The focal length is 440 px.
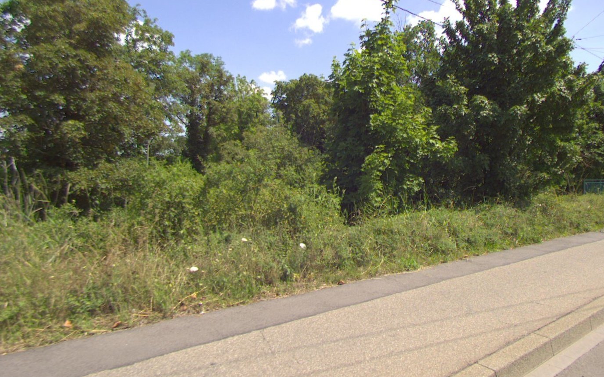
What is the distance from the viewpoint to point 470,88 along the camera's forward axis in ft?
35.1

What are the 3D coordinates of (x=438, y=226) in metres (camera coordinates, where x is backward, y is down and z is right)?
(-7.30, 0.61, 2.31)

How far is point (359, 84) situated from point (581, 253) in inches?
192

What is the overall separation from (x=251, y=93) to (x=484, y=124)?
1220 inches

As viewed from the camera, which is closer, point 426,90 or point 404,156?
point 404,156

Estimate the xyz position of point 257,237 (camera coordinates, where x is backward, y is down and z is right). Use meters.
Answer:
(-5.54, 0.60, -0.56)

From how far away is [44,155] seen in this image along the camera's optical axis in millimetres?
13919

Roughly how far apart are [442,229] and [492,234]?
1.56 meters

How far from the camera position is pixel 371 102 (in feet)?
25.0

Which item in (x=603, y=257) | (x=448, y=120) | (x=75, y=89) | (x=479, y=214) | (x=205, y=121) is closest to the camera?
(x=603, y=257)

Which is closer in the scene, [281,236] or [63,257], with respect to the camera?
[281,236]

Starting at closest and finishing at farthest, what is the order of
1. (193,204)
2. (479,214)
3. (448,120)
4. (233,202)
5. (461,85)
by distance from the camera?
(193,204) < (233,202) < (479,214) < (448,120) < (461,85)

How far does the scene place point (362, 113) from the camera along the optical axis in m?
8.30

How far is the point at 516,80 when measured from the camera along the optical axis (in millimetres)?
9567

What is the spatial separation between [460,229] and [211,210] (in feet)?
14.1

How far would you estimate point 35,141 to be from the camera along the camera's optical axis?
573 inches

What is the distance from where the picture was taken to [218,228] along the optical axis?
5843 mm

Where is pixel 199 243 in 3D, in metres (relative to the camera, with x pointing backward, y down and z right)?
(-6.06, 0.73, -1.42)

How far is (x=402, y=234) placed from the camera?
663 cm

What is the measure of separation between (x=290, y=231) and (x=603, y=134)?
1105 inches

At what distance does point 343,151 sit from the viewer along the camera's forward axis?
26.7ft

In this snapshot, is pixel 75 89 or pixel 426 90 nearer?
pixel 426 90

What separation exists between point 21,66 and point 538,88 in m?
14.2
